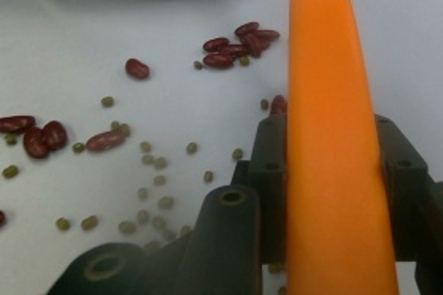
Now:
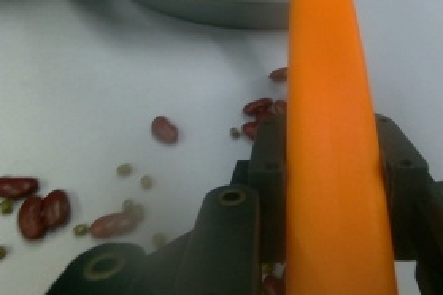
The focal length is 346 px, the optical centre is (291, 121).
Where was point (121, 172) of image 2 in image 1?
[105, 103]
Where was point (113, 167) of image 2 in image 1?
[97, 100]
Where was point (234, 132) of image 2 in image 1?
[197, 64]
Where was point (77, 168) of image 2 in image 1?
[65, 106]
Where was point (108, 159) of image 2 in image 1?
[92, 96]
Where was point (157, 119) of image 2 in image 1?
[130, 61]
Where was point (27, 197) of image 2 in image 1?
[27, 130]
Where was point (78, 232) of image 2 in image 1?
[77, 148]
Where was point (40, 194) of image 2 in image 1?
[38, 126]
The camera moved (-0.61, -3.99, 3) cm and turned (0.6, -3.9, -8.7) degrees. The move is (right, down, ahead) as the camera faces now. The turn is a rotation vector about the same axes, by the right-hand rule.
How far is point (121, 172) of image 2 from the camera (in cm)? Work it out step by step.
In image 1: (105, 103)
Lens distortion: small
Corrected for the turn = (105, 103) rotated by (-0.6, 3.9, 8.7) degrees = (139, 82)
Shift in y = 82 − 172 = -90 px
Pixels from centre = 82 − 121 = -39 px
Depth = (focal length × move down − pixels from centre × move ahead) / shift = (346 × (-3.99) − (-39) × 3) / (-90) = (-1380.54 − (-117)) / (-90) = -1263.54 / (-90) = 14.0 cm
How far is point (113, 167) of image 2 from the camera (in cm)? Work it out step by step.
In image 1: (97, 100)
Lens distortion: small
Corrected for the turn = (97, 100) rotated by (-0.6, 3.9, 8.7) degrees = (132, 78)
Shift in y = 78 − 167 = -89 px
Pixels from centre = 78 − 121 = -43 px
Depth = (focal length × move down − pixels from centre × move ahead) / shift = (346 × (-3.99) − (-43) × 3) / (-89) = (-1380.54 − (-129)) / (-89) = -1251.54 / (-89) = 14.1 cm
